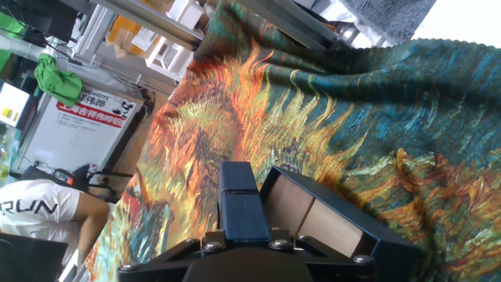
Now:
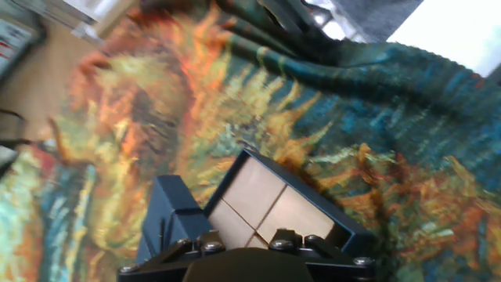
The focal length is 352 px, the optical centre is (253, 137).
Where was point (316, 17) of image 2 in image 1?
[345, 34]
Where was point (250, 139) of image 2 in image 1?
[292, 161]
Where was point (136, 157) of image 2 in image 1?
[200, 192]
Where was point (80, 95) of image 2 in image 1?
[157, 144]
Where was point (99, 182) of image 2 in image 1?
[173, 219]
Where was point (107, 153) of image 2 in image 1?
[178, 191]
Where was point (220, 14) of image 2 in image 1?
[260, 50]
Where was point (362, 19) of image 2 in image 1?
[385, 24]
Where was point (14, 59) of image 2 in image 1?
[126, 128]
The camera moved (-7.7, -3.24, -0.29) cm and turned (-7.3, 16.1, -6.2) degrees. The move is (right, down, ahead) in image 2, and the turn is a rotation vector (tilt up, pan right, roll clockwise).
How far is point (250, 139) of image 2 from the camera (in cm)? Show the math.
Same point in image 1: (292, 161)
Lens distortion: small
Without the rotation = (292, 161) rotated by (7.3, -16.1, 6.2) degrees = (192, 115)
Shift in x = 192 - 250 = -58 px
Pixels from centre = 192 - 253 = -61 px
Depth = (focal length * move right - pixels from centre * move ahead) / shift = (352 * (-7.7) - (-61) * (-0.29)) / (-58) = (-2710.4 - 17.69) / (-58) = -2728.09 / (-58) = 47.0 cm
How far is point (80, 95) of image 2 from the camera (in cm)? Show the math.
Same point in image 1: (157, 144)
Lens distortion: small
Without the rotation = (157, 144) rotated by (7.3, -16.1, 6.2) degrees = (40, 79)
Shift in x = 40 - 80 = -40 px
Pixels from centre = 40 - 253 = -213 px
Depth = (focal length * move right - pixels from centre * move ahead) / shift = (352 * (-7.7) - (-213) * (-0.29)) / (-40) = (-2710.4 - 61.77) / (-40) = -2772.17 / (-40) = 69.3 cm
